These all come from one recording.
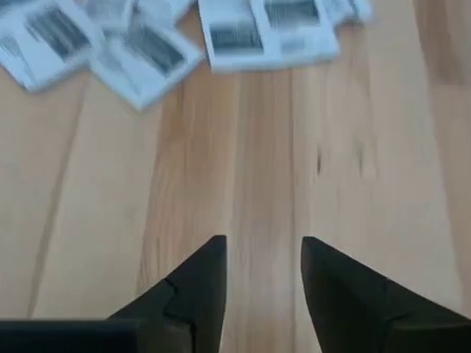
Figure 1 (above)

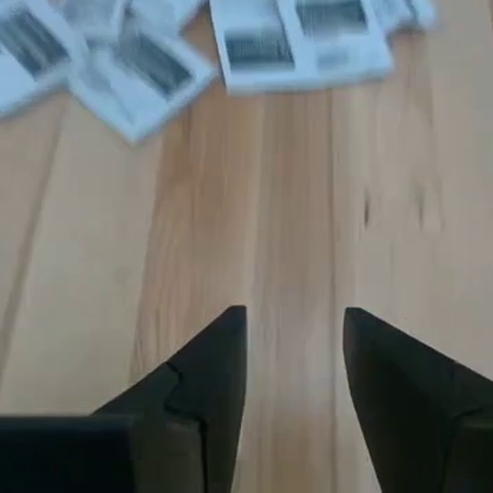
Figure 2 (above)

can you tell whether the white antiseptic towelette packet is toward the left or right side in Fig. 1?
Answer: Left
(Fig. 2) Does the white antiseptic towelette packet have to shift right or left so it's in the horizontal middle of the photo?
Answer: Right
